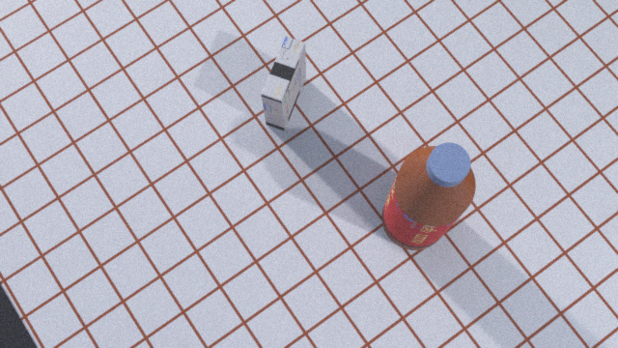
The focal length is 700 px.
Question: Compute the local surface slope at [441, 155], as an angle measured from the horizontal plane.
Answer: approx. 0°

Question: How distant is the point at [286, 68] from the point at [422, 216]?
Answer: approx. 0.191 meters

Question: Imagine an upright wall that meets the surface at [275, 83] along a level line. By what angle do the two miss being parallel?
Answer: approx. 90°

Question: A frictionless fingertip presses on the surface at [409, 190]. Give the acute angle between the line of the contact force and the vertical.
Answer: approx. 63°

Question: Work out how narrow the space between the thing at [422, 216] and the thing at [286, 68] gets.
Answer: approx. 0.123 meters

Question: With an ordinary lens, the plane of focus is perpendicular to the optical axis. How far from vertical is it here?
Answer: approx. 74°

